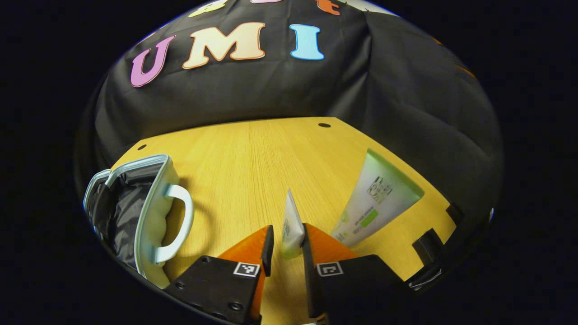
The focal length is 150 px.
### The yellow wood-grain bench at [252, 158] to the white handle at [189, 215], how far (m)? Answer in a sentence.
The Euclidean distance from the yellow wood-grain bench at [252, 158] to the white handle at [189, 215] measures 0.228 meters.

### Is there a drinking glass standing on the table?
No, there is not.

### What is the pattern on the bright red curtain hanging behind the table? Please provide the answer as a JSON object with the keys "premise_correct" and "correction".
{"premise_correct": false, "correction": "The cloth behind the table is black, not bright red."}

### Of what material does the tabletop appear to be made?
The tabletop appears to be made of wood or a wood-effect laminate.

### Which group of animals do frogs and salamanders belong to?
Amphibians.

